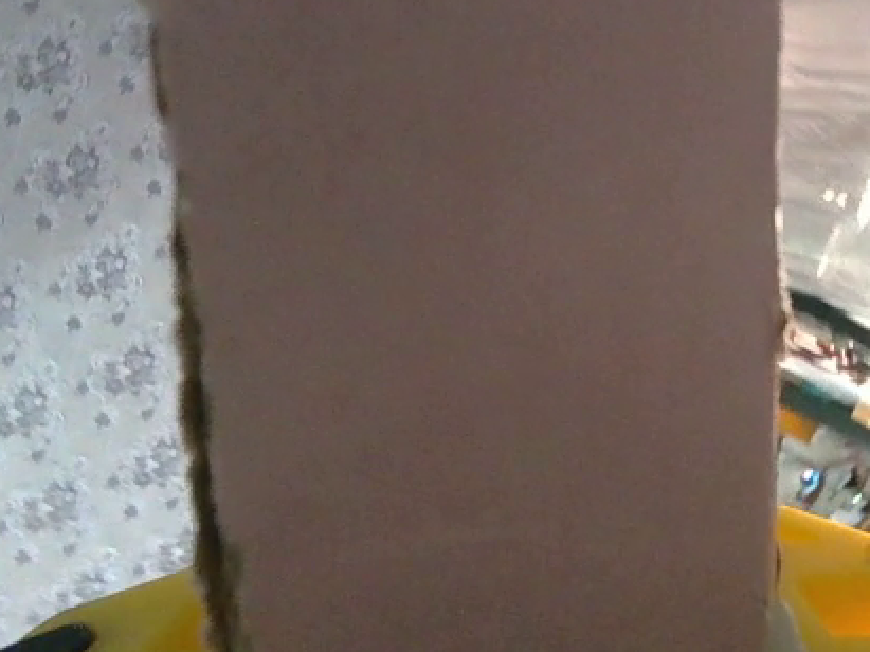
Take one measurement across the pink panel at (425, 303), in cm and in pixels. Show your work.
True span ≈ 4.0 cm
Edge pixels: (180, 297), (781, 313)
Span in the image = sqrt((781 - 180)^2 + (313 - 297)^2) = 601 px
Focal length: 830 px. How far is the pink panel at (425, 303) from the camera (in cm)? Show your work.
Depth = focal length * true span / span in the image = 830 * 4.0 / 601 = 5.5 cm
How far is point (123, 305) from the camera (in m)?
0.694
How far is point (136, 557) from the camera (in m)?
0.716
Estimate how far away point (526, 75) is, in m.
0.053
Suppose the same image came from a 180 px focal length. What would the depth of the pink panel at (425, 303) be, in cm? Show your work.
Depth = focal length * true span / span in the image = 180 * 4.0 / 601 = 1.2 cm
